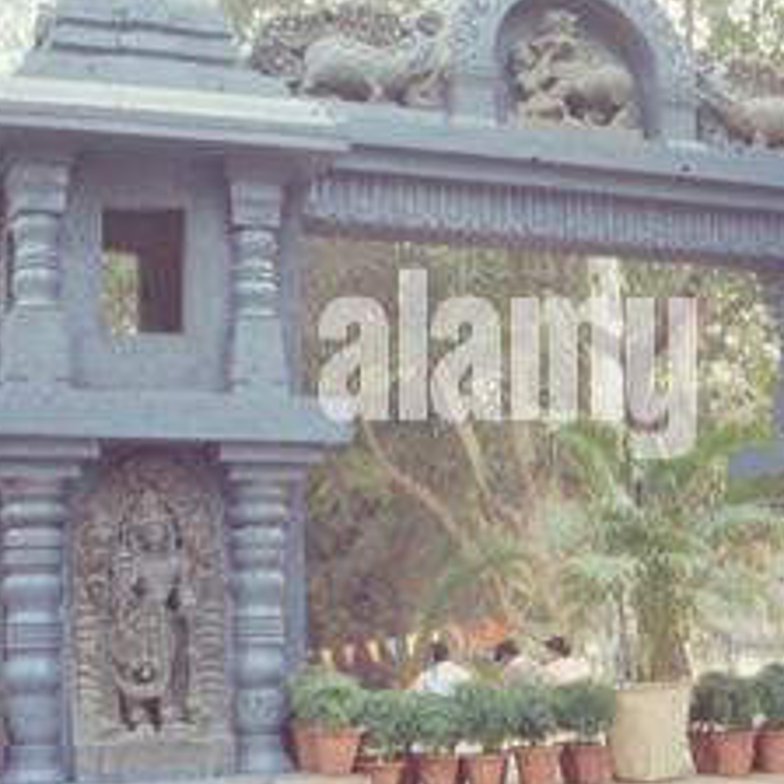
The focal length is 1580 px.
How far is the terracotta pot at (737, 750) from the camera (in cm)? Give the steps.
Opposite edges: (734, 729), (734, 776)
Real size ≈ 31.0 cm
Size in pixels = 776 − 729 = 47 px
Distance = focal length × real size ÷ size in pixels = 1580 × 31.0 ÷ 47 = 1042.1 cm
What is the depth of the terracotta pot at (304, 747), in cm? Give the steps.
Opposite edges: (300, 723), (307, 773)
Real size ≈ 28.7 cm
Size in pixels = √((307 − 300)² + (773 − 723)²) = 50 px
Distance = focal length × real size ÷ size in pixels = 1580 × 28.7 ÷ 50 = 906.9 cm
